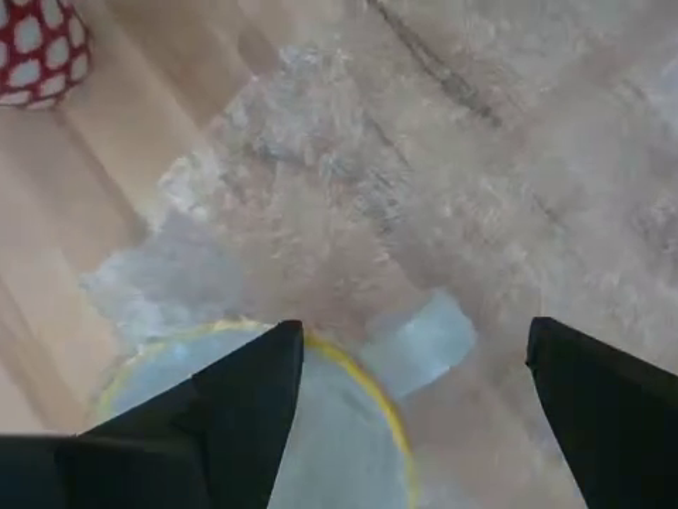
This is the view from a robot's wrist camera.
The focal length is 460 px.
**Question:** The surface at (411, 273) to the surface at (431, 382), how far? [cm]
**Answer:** 5.0cm or so.

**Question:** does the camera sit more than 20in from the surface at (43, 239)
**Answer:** no

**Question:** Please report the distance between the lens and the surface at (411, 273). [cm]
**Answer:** 20.7cm or so.

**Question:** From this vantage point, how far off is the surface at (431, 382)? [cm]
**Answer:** About 20.4cm.

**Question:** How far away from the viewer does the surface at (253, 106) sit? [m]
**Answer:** It's about 0.220m away.

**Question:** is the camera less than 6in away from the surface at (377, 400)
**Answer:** no

